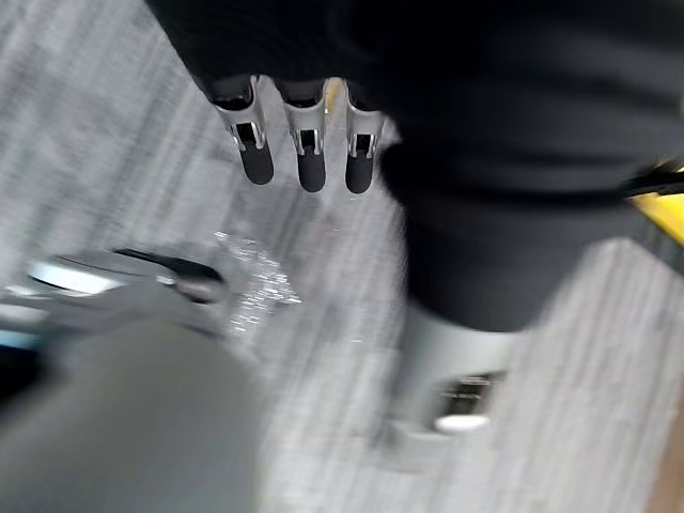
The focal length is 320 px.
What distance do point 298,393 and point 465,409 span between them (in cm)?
54.1

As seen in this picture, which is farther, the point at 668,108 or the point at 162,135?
the point at 162,135

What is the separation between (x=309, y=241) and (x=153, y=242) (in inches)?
10.77

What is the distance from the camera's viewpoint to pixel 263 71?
0.228 feet

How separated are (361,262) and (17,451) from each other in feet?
1.818

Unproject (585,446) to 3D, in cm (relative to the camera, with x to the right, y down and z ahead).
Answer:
(61.2, 47.3, 84.2)

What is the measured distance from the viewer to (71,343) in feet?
0.633

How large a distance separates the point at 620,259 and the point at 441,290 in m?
0.987

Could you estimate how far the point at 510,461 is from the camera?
765 mm

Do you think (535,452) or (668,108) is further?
(535,452)

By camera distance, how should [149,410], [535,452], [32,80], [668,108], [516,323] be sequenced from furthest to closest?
[535,452], [32,80], [149,410], [516,323], [668,108]

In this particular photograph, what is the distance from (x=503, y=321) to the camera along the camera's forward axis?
117mm

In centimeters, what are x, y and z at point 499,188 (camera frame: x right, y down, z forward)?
(3.6, -1.9, 7.9)

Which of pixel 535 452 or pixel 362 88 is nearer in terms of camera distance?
pixel 362 88

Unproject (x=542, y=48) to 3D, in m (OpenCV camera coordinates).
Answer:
(0.032, -0.037, 0.055)

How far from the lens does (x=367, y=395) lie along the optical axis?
2.197 ft

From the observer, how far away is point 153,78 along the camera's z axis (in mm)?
555

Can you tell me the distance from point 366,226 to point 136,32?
517mm

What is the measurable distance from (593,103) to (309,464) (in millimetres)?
726

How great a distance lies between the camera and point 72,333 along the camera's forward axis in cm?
20.8

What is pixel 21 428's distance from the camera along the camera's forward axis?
5.42 inches

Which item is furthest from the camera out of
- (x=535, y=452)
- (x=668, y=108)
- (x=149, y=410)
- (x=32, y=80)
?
(x=535, y=452)

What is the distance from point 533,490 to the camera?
795mm
